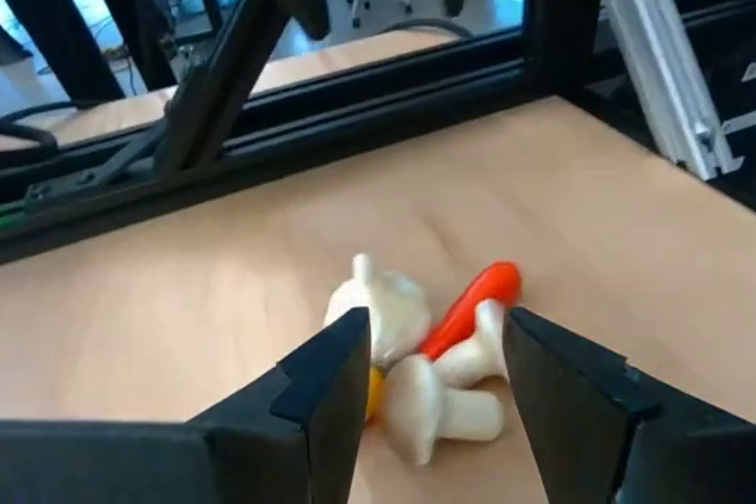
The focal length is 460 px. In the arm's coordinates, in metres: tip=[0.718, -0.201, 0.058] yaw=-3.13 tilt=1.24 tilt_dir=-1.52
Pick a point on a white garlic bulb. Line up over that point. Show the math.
White garlic bulb: at (385, 310)
Going straight down, the gripper lands at: (448, 397)
Error right in the image ≈ -0.017 m
Error up in the image ≈ 0.027 m
Image right, in the arm's axes = (cos(yaw), sin(yaw)) = (cos(-3.13), sin(-3.13)) = (-1.000, -0.012)
Image up, in the arm's axes = (-sin(yaw), cos(yaw)) = (0.012, -1.000)
Move = error right * image right + error up * image up = -0.017 * (-1.000, -0.012) + 0.027 * (0.012, -1.000) = (0.017, -0.027) m
Goal = tip + move = (0.718, -0.201) + (0.017, -0.027) = (0.735, -0.228) m
Length of the move = sqrt(0.017^2 + (-0.027)^2) = 0.032 m
Lined up before moving (within 0.02 m)? 0.032 >= 0.02, so no
